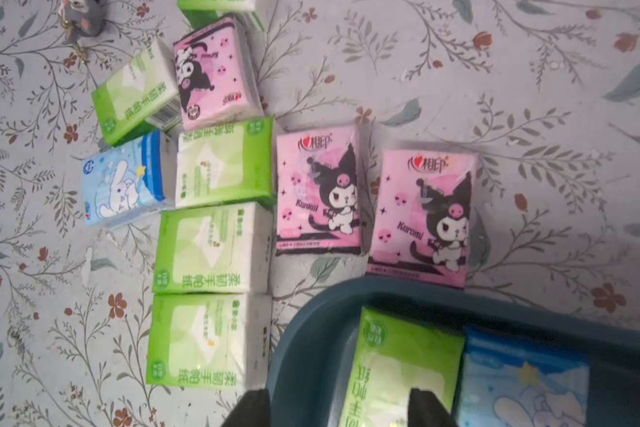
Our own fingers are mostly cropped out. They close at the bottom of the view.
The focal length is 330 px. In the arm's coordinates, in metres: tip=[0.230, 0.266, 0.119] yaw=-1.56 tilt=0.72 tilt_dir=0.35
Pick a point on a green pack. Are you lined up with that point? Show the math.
Green pack: at (407, 355)
Spot straight below the gripper: (380, 365)
Offset right in the image ~ 0.014 m
Offset up in the image ~ 0.005 m
Image right, in the arm's axes = (cos(yaw), sin(yaw)) = (cos(-1.56), sin(-1.56)) = (0.011, -1.000)
Image up, in the arm's axes = (-sin(yaw), cos(yaw)) = (1.000, 0.011)
Move = offset right * image right + offset up * image up = 0.014 * (0.011, -1.000) + 0.005 * (1.000, 0.011) = (0.005, -0.014) m
Target = tip + move = (0.230, 0.266) + (0.005, -0.014) = (0.235, 0.252) m
Distance to move = sqrt(0.005**2 + (-0.014)**2) = 0.015 m
Lined up (within 0.02 m)? 0.015 < 0.02, so yes
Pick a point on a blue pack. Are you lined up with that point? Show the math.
Blue pack: at (129, 175)
Spot straight below the gripper: (380, 365)
Offset right in the image ~ -0.182 m
Offset up in the image ~ 0.112 m
Image right, in the arm's axes = (cos(yaw), sin(yaw)) = (cos(-1.56), sin(-1.56)) = (0.011, -1.000)
Image up, in the arm's axes = (-sin(yaw), cos(yaw)) = (1.000, 0.011)
Move = offset right * image right + offset up * image up = -0.182 * (0.011, -1.000) + 0.112 * (1.000, 0.011) = (0.110, 0.183) m
Target = tip + move = (0.230, 0.266) + (0.110, 0.183) = (0.340, 0.449) m
Distance to move = sqrt(0.110**2 + 0.183**2) = 0.214 m
Lined up (within 0.02 m)? 0.214 >= 0.02, so no
